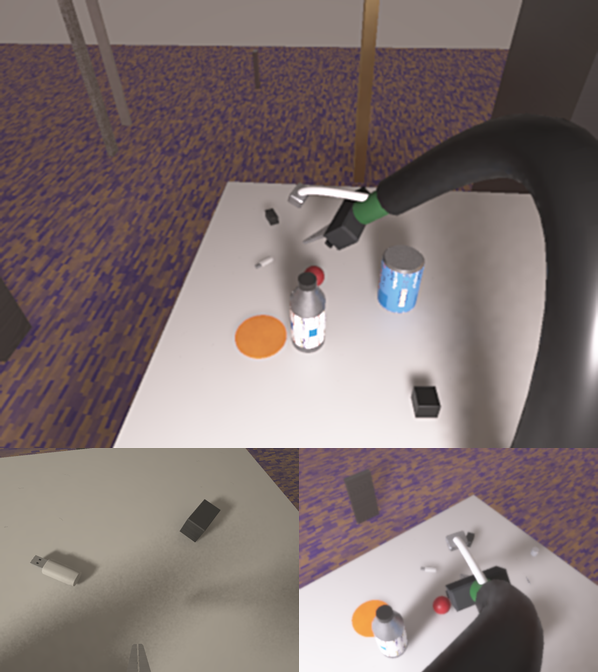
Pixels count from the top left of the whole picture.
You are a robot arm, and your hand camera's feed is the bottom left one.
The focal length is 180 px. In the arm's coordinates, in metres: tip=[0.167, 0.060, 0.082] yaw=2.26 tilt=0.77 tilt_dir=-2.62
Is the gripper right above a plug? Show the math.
Plug: at (57, 570)
Going straight down, the gripper lands at: (130, 646)
Offset right in the picture ≈ -0.061 m
Offset up in the picture ≈ 0.061 m
Picture right, in the arm's axes = (cos(yaw), sin(yaw)) = (cos(2.26), sin(2.26)) = (-0.636, 0.772)
Picture up, in the arm's axes = (-sin(yaw), cos(yaw)) = (-0.772, -0.636)
Move = offset right × picture right + offset up × picture up = -0.061 × (-0.636, 0.772) + 0.061 × (-0.772, -0.636) = (-0.008, -0.086) m
New position = tip + move = (0.167, 0.060) + (-0.008, -0.086) = (0.159, -0.026) m
Length of the move = √((-0.008)² + (-0.086)²) = 0.086 m
Lined up (within 0.02 m)? 0.086 ≥ 0.02, so no
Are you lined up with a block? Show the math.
Block: at (200, 520)
Going straight down, the gripper lands at: (130, 646)
Offset right in the picture ≈ 0.069 m
Offset up in the picture ≈ 0.113 m
Picture right, in the arm's axes = (cos(yaw), sin(yaw)) = (cos(2.26), sin(2.26)) = (-0.636, 0.772)
Picture up, in the arm's axes = (-sin(yaw), cos(yaw)) = (-0.772, -0.636)
Move = offset right × picture right + offset up × picture up = 0.069 × (-0.636, 0.772) + 0.113 × (-0.772, -0.636) = (-0.131, -0.019) m
New position = tip + move = (0.167, 0.060) + (-0.131, -0.019) = (0.036, 0.041) m
Length of the move = √((-0.131)² + (-0.019)²) = 0.132 m
Lined up (within 0.02 m)? 0.132 ≥ 0.02, so no
